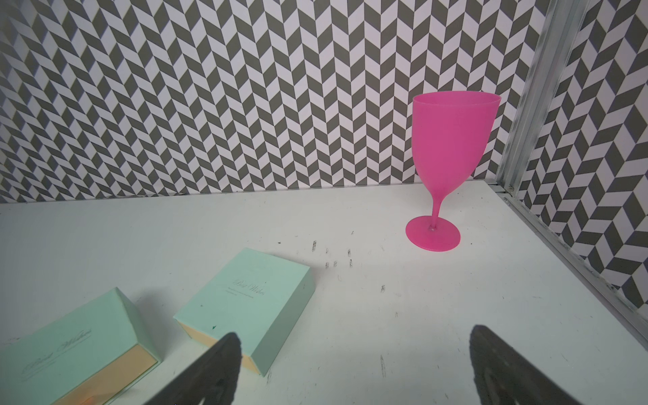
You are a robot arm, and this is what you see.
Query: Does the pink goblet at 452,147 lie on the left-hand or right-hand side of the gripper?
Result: right
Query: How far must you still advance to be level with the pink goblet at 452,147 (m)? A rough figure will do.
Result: roughly 0.17 m
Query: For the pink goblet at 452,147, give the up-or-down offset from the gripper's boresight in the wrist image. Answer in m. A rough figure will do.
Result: 0.03 m up
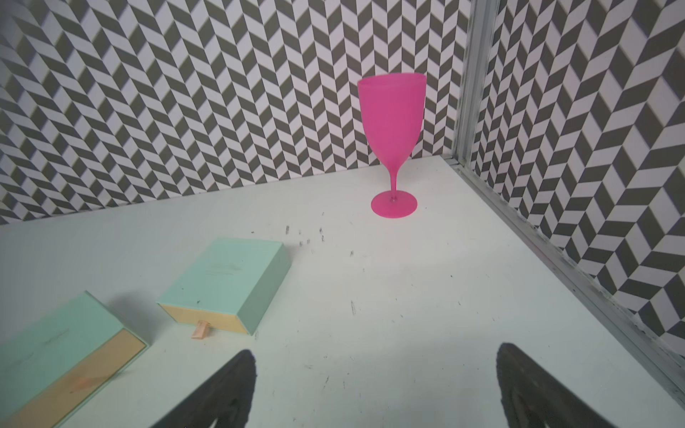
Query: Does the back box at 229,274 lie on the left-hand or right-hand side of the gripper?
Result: left
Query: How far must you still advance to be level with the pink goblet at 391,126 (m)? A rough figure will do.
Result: roughly 0.25 m
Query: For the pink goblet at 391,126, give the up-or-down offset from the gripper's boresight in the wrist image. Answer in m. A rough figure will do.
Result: 0.05 m up
